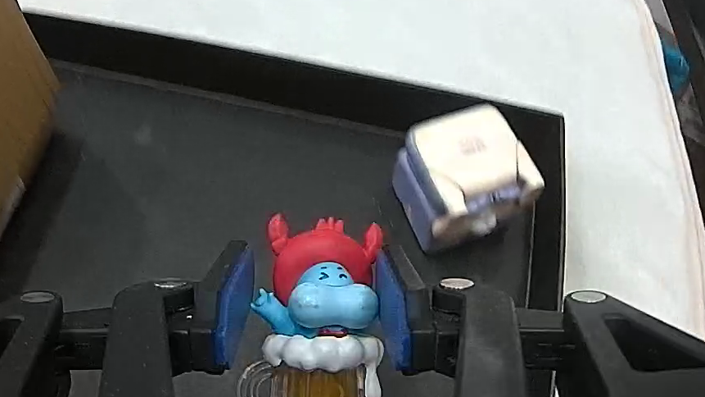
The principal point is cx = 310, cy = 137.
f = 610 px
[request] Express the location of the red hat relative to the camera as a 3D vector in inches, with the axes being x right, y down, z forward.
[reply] (0.0, 1.3, 5.4)
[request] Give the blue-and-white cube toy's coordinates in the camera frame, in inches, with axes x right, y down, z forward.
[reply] (2.2, 0.9, 8.9)
